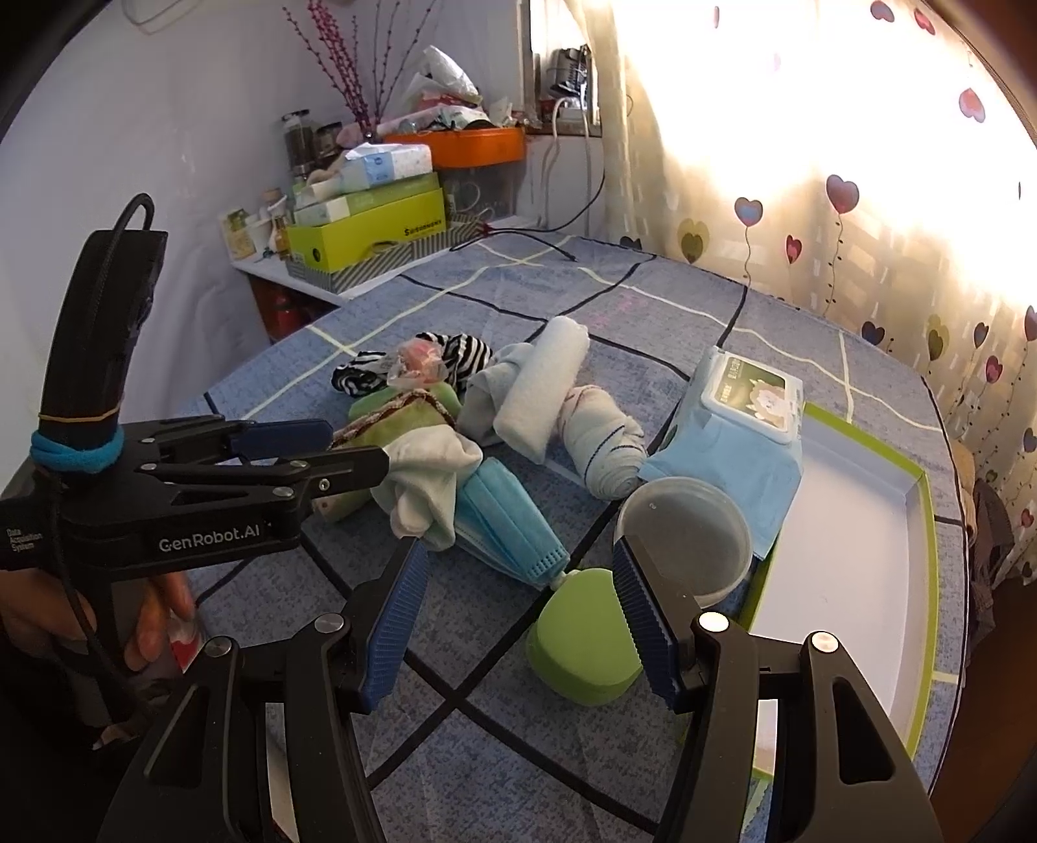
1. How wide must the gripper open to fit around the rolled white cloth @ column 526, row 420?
About 0.035 metres, judging by the image.
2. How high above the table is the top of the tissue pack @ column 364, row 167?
It reaches 0.192 metres.
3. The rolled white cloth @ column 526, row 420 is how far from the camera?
Roughly 0.251 metres.
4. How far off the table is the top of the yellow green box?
It reaches 0.073 metres.
